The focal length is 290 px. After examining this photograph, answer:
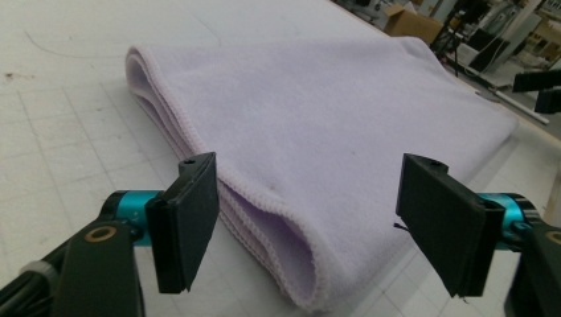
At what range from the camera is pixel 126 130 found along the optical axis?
15.6 cm

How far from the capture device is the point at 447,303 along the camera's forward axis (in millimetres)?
140

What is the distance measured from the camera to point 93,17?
0.233 m

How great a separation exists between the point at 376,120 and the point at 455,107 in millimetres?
130

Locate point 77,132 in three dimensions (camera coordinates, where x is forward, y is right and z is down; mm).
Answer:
(144, -103, -13)

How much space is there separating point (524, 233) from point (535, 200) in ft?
0.799

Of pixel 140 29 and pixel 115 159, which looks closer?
pixel 115 159

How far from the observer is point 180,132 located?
14.8cm

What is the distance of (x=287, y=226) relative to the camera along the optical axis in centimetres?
11.9

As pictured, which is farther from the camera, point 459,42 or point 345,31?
point 459,42

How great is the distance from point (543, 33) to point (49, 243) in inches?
189.18

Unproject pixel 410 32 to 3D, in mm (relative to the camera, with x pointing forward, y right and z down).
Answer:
(2523, 1165, -1111)

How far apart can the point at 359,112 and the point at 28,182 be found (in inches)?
8.14

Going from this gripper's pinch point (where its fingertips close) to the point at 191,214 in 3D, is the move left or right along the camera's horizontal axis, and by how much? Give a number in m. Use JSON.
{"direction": "left", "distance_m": 0.033}

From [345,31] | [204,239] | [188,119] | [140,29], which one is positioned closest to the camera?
[204,239]

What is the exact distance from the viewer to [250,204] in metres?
0.124

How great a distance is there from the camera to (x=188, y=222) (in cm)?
7.0

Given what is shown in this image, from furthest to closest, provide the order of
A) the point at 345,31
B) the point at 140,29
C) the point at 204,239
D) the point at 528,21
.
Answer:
the point at 528,21, the point at 345,31, the point at 140,29, the point at 204,239

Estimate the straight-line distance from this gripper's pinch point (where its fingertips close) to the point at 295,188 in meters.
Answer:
0.040

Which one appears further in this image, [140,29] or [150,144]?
[140,29]

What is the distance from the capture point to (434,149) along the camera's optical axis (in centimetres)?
23.0

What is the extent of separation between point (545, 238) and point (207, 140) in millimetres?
129

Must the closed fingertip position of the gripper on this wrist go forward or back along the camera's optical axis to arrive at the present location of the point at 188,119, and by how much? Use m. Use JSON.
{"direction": "forward", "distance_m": 0.033}

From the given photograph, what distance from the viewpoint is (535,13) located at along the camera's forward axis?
8.397 ft

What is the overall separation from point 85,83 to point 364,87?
0.216 m

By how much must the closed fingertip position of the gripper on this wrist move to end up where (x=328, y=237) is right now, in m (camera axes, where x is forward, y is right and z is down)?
(0.022, 0.012, 0.031)

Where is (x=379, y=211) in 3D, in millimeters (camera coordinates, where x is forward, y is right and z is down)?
(154, 54, 29)
